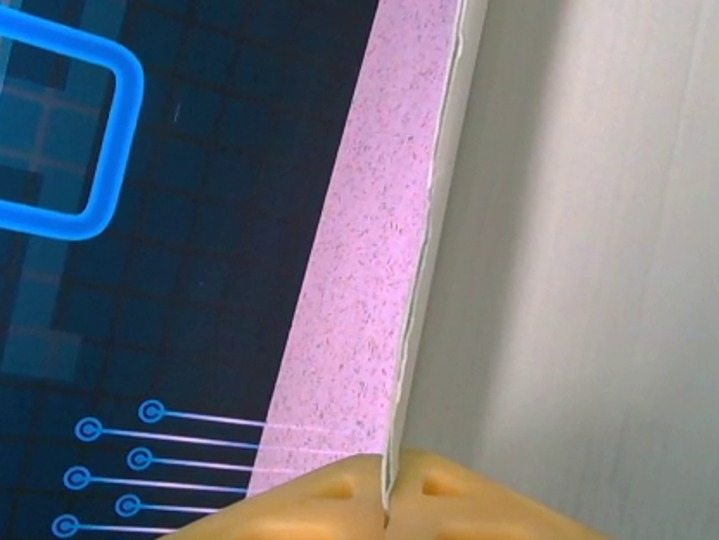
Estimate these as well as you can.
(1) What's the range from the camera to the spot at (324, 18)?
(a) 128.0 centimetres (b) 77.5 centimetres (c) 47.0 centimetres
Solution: (c)
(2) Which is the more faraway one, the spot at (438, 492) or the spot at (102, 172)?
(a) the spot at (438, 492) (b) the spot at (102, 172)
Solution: (b)
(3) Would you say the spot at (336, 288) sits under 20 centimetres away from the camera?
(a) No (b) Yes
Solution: (a)
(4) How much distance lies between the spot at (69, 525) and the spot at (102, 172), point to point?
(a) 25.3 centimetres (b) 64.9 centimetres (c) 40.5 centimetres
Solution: (a)
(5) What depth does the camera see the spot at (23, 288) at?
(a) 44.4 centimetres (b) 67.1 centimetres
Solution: (a)
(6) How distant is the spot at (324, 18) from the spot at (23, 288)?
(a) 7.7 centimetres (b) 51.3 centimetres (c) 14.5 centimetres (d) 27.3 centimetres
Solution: (d)
